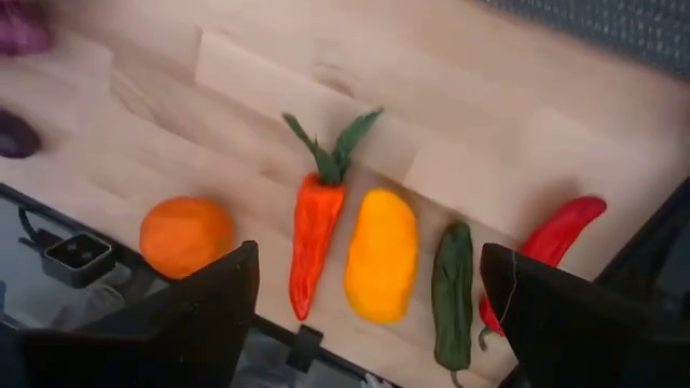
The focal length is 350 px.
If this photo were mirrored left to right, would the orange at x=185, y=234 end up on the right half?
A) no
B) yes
B
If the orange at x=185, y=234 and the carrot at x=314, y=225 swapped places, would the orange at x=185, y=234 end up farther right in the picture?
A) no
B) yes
B
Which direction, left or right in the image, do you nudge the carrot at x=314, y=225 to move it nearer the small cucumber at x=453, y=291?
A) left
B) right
B
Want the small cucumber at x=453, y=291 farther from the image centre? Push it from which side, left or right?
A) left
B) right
A
